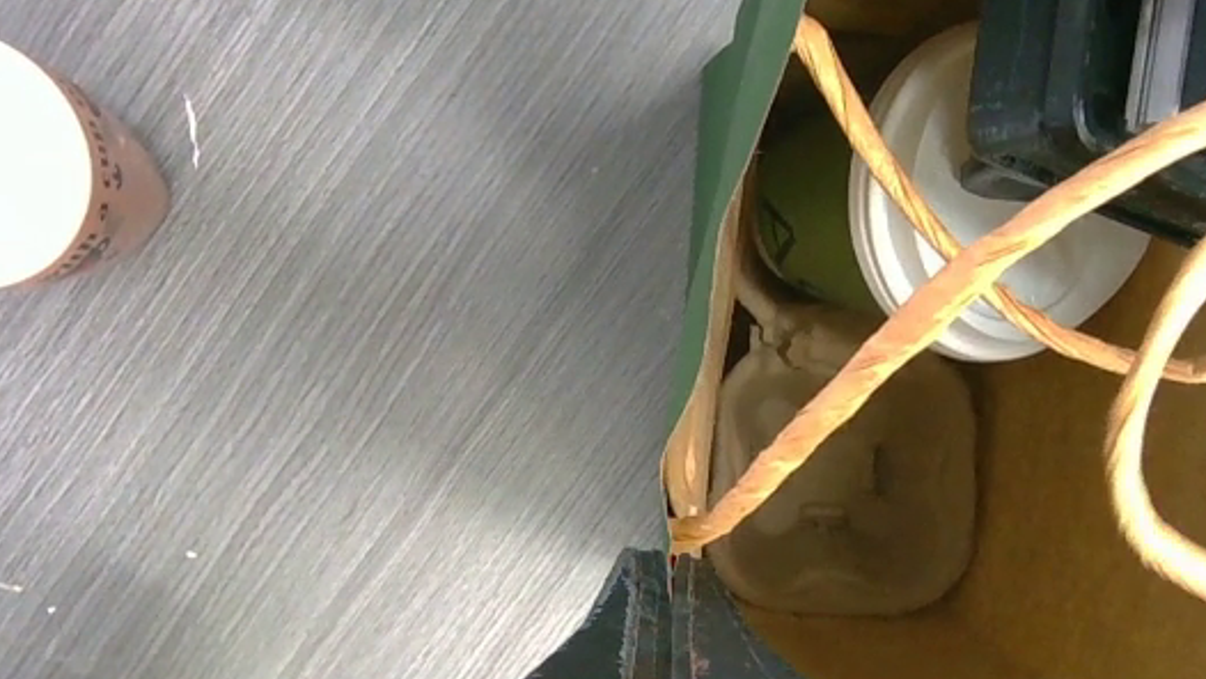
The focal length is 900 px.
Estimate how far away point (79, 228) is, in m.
0.25
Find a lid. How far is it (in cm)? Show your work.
Position in the image: (21, 159)
Edges: (21, 56), (21, 281)
Apparent size = 281 − 56 = 225 px
Actual size ≈ 5.9 cm
Distance = focal length × actual size ÷ apparent size = 900 × 5.9 ÷ 225 = 23.6 cm
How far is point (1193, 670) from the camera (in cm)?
22.5
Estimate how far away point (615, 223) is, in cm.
36.0
